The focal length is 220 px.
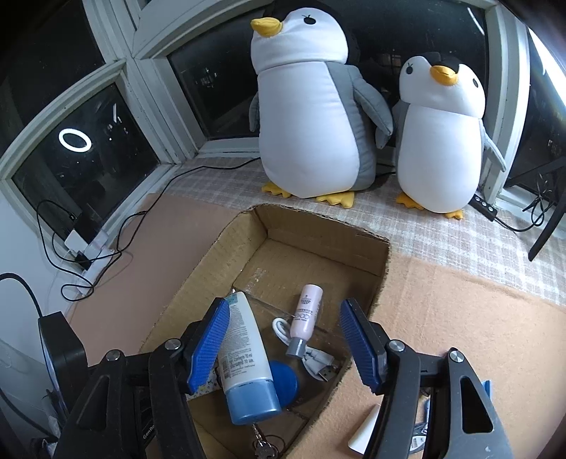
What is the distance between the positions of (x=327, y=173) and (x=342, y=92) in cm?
10.6

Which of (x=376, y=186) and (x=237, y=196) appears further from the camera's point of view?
(x=237, y=196)

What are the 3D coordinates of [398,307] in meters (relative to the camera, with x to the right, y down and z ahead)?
(0.118, 0.064, 0.198)

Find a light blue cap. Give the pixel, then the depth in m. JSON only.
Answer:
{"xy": [253, 402], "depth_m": 0.131}

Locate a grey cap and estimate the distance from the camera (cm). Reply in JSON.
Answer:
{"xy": [296, 347], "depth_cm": 17.1}

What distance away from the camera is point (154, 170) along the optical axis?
0.526 meters

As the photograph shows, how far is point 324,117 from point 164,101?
454mm

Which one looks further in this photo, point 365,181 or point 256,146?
point 256,146

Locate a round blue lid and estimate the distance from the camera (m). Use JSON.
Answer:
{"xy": [283, 380], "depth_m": 0.164}

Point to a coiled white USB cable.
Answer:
[311,357]

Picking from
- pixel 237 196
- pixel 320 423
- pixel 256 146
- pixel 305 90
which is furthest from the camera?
pixel 256 146

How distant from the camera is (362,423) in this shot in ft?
0.458

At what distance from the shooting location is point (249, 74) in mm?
329

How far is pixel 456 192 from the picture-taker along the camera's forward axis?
19.9cm

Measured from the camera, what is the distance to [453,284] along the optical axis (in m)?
0.190

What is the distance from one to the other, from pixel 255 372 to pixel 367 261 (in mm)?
149

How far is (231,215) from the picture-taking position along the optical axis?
0.342m

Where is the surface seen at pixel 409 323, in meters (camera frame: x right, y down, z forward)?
(0.126, 0.079, 0.184)

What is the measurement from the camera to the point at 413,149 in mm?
205

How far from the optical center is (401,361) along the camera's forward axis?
61 millimetres

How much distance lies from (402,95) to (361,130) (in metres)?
0.072
